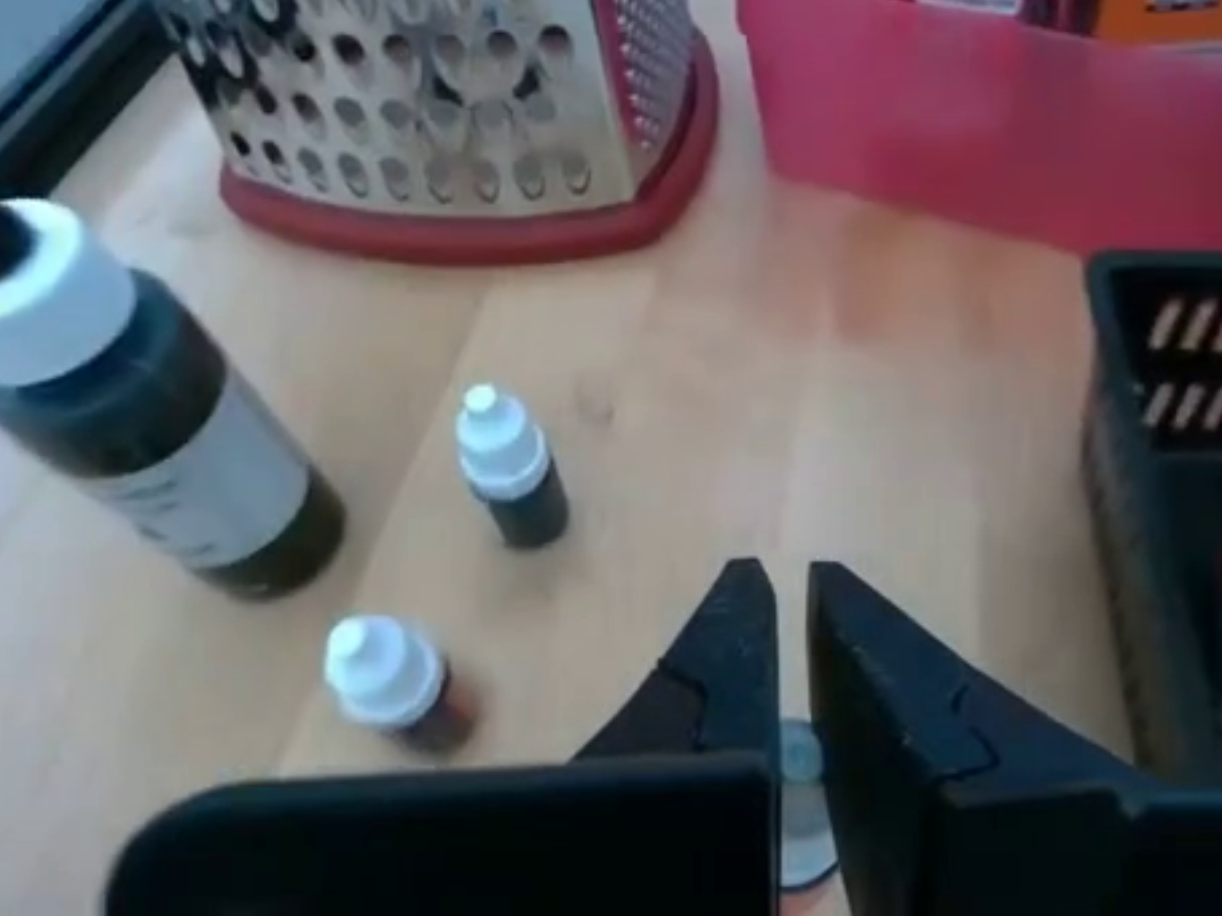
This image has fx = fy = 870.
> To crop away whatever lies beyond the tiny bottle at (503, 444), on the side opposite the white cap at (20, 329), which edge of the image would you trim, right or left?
right
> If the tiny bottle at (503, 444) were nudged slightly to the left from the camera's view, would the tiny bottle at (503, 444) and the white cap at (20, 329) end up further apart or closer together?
closer together
